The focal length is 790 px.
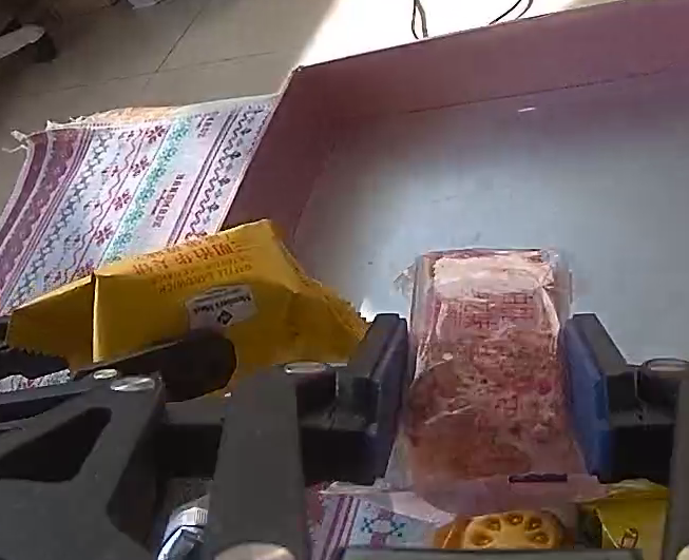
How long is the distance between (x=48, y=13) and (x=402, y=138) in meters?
1.65

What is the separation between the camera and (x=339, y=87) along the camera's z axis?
0.41 metres

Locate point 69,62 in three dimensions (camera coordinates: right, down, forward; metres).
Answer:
(-0.611, -0.443, 1.590)

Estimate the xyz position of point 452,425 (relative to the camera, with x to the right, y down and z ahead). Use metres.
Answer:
(0.017, 0.024, 0.124)

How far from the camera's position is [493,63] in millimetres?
369

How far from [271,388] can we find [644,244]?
23.8cm

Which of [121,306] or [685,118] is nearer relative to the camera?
[121,306]

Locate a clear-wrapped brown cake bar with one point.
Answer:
(492, 364)

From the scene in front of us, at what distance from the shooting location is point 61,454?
0.285ft

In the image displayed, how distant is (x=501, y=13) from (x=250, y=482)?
3.259 ft

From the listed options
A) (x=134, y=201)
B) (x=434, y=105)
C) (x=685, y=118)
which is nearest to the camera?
(x=685, y=118)

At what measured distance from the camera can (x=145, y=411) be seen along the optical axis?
90 mm

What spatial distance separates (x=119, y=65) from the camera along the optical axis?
1446 mm

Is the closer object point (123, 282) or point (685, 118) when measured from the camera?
point (123, 282)

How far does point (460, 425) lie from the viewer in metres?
0.12

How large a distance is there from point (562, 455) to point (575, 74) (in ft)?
0.91

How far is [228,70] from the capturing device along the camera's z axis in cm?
122.9

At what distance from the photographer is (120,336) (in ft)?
0.75
